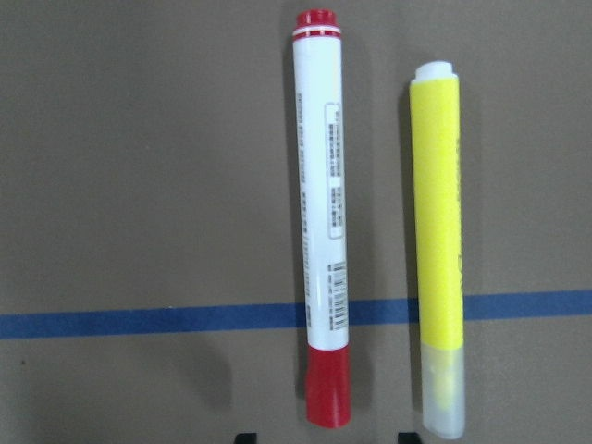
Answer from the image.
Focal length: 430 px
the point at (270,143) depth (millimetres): 152
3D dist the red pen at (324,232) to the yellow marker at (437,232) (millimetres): 38
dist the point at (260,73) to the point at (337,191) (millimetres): 49
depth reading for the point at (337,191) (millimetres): 142
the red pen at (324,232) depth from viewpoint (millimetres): 143
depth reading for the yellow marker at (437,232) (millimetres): 144
